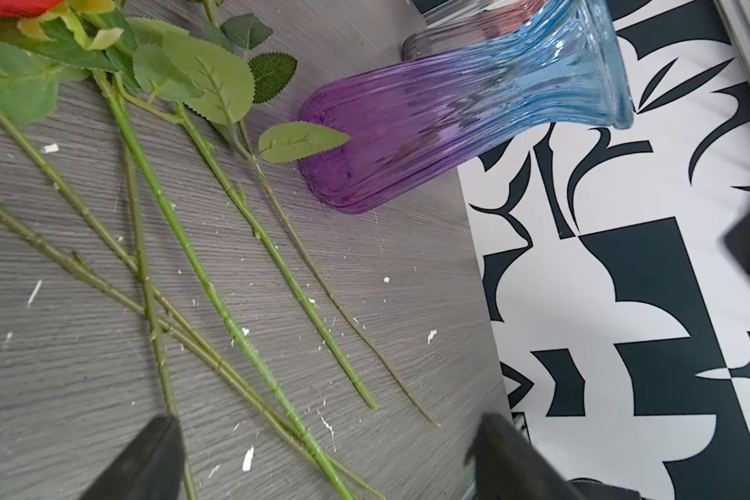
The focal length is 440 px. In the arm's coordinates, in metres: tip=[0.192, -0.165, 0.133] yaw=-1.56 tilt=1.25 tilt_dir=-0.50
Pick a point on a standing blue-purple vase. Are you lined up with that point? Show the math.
Standing blue-purple vase: pixel (460, 111)
Where the gripper would land if lowered straight down: (27, 453)
Error right in the picture ≈ 0.166 m
Error up in the picture ≈ 0.194 m
Picture right, in the arm's axes = (cos(yaw), sin(yaw)) = (cos(-1.56), sin(-1.56)) = (0.011, -1.000)
Picture up, in the arm's axes = (-sin(yaw), cos(yaw)) = (1.000, 0.011)
Move = error right × picture right + error up × picture up = 0.166 × (0.011, -1.000) + 0.194 × (1.000, 0.011) = (0.196, -0.164) m
Goal = tip + move = (0.192, -0.165) + (0.196, -0.164) = (0.388, -0.329) m
Length of the move = √(0.196² + (-0.164)²) = 0.256 m
Lined up (within 0.02 m)? 0.256 ≥ 0.02, so no
